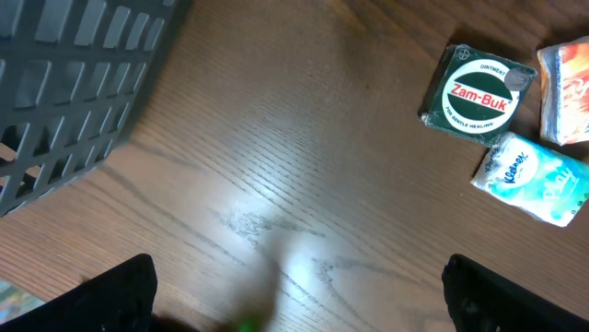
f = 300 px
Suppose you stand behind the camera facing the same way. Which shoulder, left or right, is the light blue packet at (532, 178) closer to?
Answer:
Right.
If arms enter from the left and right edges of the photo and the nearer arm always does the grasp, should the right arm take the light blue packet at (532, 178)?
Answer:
Yes.
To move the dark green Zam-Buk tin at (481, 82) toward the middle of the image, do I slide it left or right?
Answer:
Left.
